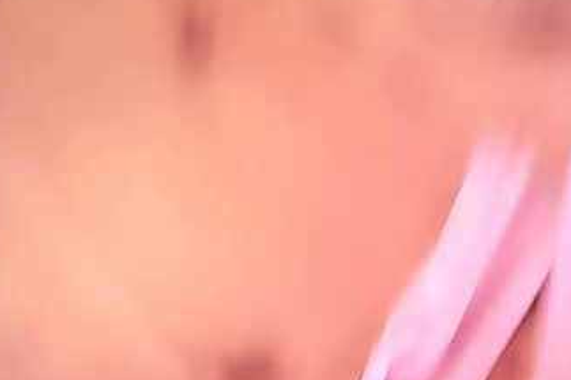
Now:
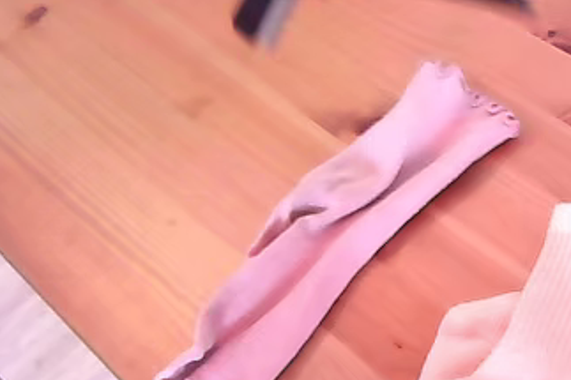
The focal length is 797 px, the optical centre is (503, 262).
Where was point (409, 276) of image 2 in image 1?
out of view
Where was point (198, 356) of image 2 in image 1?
out of view
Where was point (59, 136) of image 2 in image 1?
out of view
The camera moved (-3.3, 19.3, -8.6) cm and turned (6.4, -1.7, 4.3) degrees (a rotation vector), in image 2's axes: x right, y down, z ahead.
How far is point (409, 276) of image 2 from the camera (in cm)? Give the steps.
Same point in image 1: out of view, so can't triangulate
Estimated depth ≈ 42.9 cm
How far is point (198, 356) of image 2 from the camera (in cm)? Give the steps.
Same point in image 1: out of view, so can't triangulate
Estimated depth ≈ 39.1 cm
